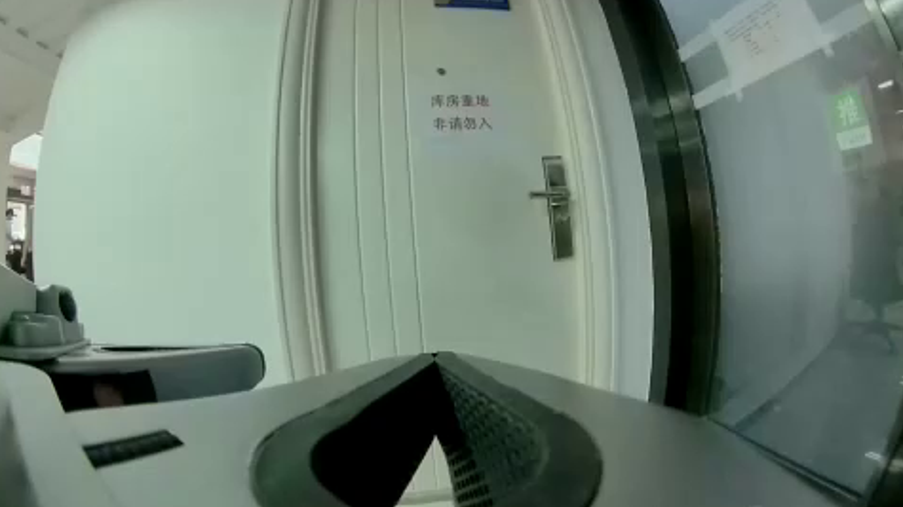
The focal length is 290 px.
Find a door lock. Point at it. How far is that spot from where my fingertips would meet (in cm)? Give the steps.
Where the fingertips would meet: pixel (416, 348), depth ≈ 10.7 cm
Door lock: pixel (556, 215), depth ≈ 87.2 cm
Ahead = object depth - fingertip depth = 87.2 - 10.7 = 76.5 cm
Right of the fingertips ≈ 39.2 cm
Down from the fingertips ≈ -4.8 cm
Distance = √(ahead² + right² + down²) = √(76.5² + 39.2² + (-4.8)²) = 86.1 cm
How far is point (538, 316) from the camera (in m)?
0.85
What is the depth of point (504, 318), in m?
0.84
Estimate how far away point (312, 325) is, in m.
0.75
